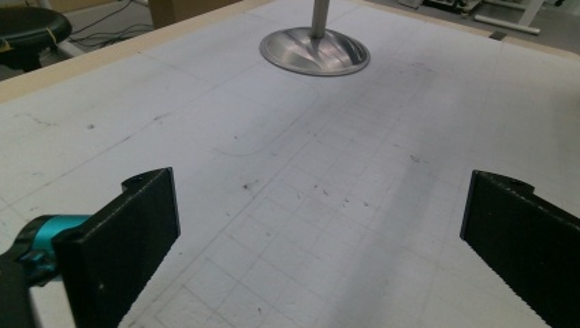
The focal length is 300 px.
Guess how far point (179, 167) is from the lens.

~231 mm

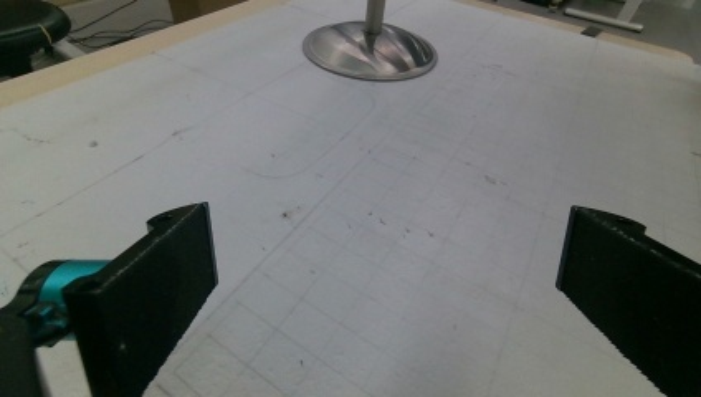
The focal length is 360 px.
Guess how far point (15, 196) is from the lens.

~215 mm

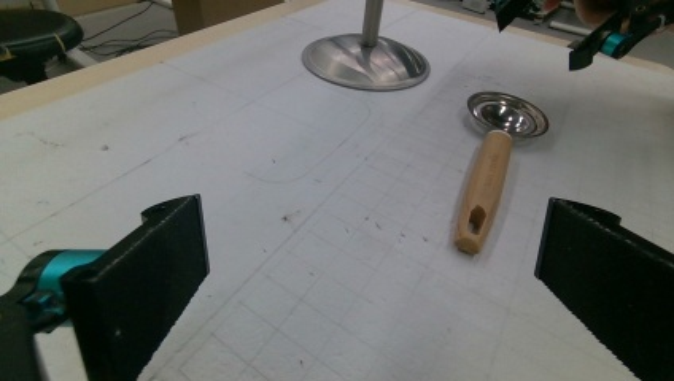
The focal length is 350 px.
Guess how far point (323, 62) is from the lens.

~382 mm

